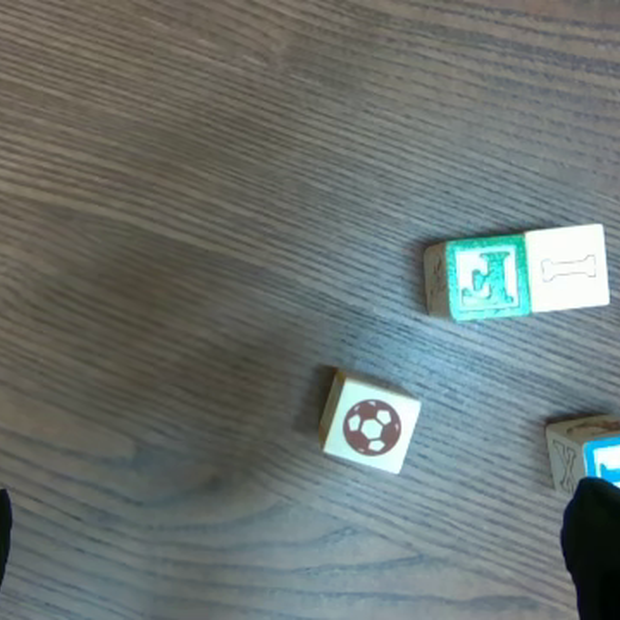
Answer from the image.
Estimate the ball-marked cube located at 369,421's real width, not how big it looks in the image. Answer: 0.033 meters
